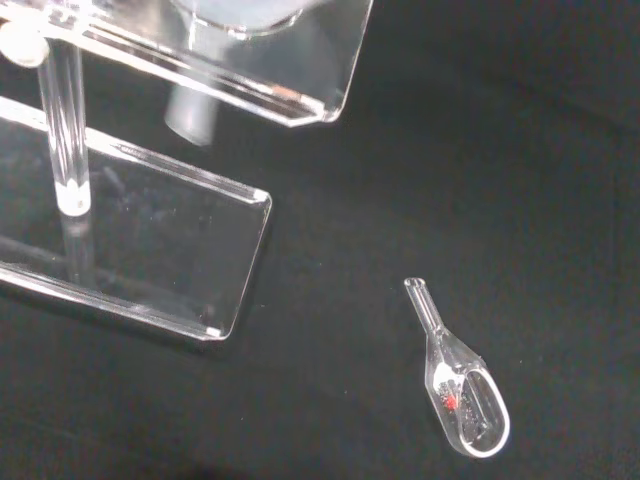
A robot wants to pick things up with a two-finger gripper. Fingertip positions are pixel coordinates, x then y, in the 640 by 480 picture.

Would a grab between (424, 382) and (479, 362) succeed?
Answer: Yes

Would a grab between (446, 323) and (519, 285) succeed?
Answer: No

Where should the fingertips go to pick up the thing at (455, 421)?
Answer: [[412, 400], [494, 356]]

